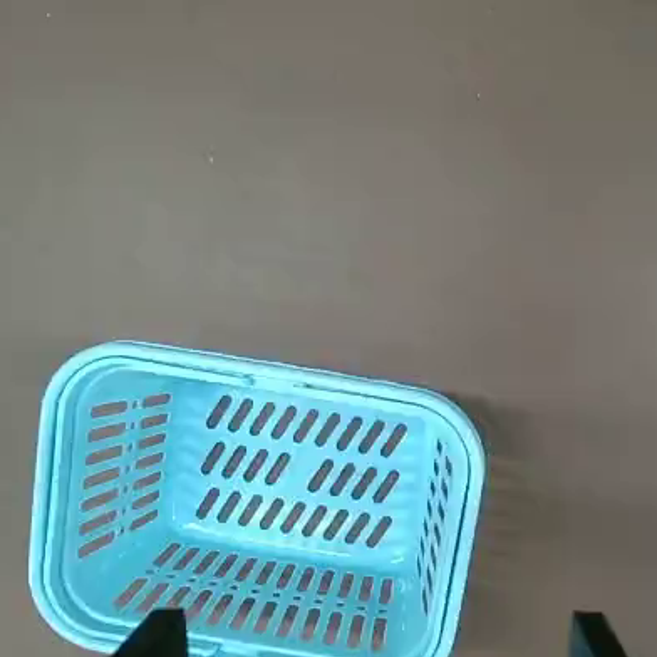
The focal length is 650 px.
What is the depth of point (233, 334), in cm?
63.3
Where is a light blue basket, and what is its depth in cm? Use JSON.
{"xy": [289, 503], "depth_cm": 65.1}
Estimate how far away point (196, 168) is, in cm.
61.5
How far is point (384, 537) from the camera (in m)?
0.654
